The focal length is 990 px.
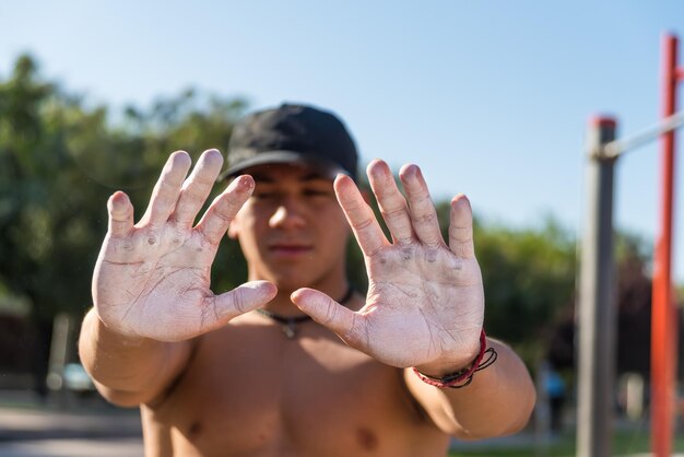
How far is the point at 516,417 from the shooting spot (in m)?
2.12

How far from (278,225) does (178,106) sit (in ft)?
50.9

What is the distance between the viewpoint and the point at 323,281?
7.89 ft

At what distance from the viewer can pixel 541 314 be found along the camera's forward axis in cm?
2619

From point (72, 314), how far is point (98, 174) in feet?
9.71

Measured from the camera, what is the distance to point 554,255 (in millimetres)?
36125

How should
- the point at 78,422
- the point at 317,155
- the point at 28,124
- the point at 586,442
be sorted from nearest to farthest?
the point at 317,155 → the point at 586,442 → the point at 28,124 → the point at 78,422

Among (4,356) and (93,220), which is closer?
(93,220)

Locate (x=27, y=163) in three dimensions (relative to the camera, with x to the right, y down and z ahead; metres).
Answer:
(-4.65, -0.96, 14.62)

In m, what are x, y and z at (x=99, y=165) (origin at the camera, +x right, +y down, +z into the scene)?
(-3.95, -1.02, 16.09)

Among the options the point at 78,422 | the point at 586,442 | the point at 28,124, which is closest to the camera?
the point at 586,442

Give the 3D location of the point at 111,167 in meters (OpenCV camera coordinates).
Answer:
(-3.76, -0.99, 16.12)

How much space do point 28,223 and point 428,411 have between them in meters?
15.7

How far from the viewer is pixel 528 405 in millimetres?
2160

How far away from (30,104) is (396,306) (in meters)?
13.2

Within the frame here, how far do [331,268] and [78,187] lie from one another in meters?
14.5

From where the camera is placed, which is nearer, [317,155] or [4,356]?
[317,155]

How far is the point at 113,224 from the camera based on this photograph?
1.81 metres

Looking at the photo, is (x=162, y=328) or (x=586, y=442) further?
(x=586, y=442)

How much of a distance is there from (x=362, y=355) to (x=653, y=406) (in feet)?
16.7

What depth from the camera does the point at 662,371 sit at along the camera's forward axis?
22.1ft

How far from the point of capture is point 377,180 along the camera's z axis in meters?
1.83

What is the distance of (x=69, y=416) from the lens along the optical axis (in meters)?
18.0
